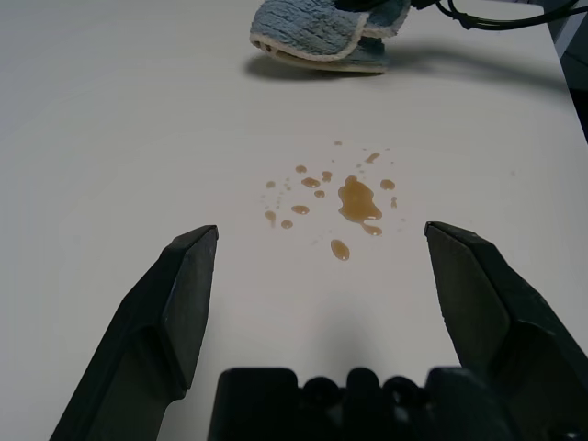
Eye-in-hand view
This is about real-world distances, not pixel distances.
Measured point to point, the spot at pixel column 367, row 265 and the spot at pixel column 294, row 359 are 7.4 centimeters apart.
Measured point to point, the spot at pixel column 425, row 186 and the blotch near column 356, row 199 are 5.8 centimeters apart.
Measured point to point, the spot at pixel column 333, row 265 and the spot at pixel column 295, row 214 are 4.9 centimeters apart.
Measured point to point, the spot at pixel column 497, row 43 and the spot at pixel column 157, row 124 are 44.3 centimeters apart.
